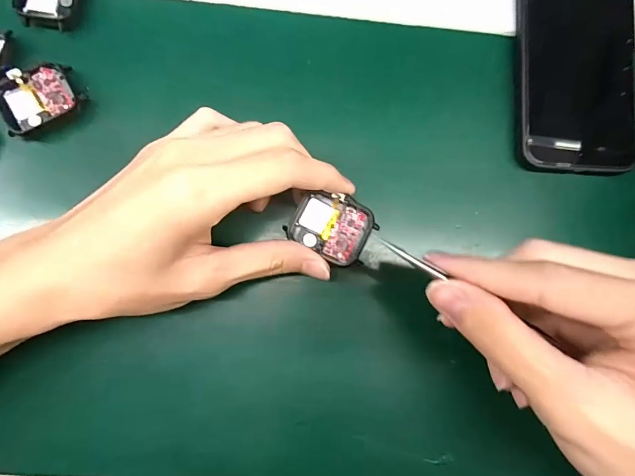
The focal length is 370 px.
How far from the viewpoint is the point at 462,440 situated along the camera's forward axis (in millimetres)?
227

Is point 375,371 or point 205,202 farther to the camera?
point 375,371

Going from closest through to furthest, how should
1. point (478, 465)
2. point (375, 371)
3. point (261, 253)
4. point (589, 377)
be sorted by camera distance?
1. point (589, 377)
2. point (261, 253)
3. point (478, 465)
4. point (375, 371)

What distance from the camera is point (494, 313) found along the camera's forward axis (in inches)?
5.91

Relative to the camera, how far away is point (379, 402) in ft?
0.821

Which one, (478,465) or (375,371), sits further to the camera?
(375,371)

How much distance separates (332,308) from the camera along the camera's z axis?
0.261 m

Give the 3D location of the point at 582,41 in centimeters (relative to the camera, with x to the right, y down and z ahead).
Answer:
(17.2, -12.8, 23.0)

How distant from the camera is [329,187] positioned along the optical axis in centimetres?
19.7

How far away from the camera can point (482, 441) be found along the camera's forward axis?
0.221 metres

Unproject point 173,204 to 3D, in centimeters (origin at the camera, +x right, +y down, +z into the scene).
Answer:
(-6.2, -1.5, 16.4)

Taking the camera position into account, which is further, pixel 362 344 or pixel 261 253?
pixel 362 344

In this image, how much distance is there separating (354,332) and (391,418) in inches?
2.36

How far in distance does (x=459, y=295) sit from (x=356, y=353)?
121 mm

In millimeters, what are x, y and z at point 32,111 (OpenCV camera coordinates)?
(-172, -76, 230)

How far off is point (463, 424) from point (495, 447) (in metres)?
0.020

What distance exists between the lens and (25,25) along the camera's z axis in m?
0.237

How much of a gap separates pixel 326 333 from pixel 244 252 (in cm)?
10.0

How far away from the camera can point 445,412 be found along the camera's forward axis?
23.5 centimetres

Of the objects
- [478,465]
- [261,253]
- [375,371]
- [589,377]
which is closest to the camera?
[589,377]

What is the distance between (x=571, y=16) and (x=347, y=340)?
26.2 centimetres

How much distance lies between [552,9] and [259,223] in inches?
9.56

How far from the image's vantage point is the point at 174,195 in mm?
162
